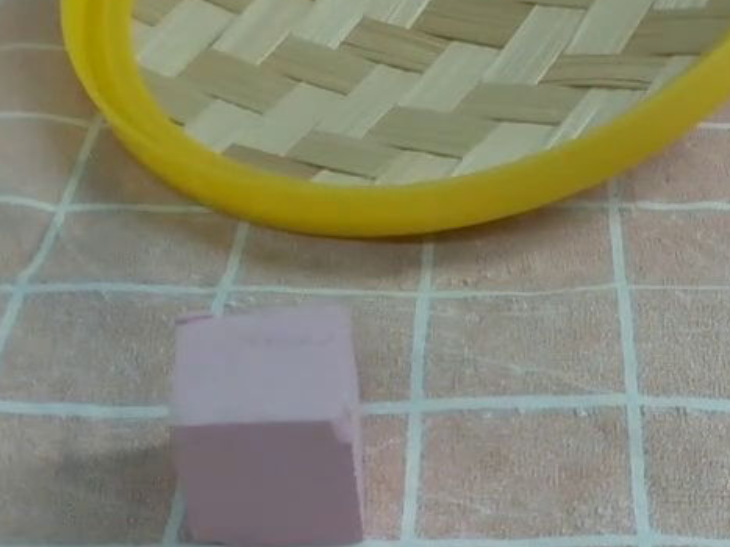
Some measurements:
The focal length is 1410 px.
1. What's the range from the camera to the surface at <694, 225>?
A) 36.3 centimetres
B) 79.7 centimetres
A
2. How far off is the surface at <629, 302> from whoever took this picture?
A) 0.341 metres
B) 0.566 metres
A
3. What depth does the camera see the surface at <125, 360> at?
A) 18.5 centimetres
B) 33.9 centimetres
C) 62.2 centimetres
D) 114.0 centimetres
B
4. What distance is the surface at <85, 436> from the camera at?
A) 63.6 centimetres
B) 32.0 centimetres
B
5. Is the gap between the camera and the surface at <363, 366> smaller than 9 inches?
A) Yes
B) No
B
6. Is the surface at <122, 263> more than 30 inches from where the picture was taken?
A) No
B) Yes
A
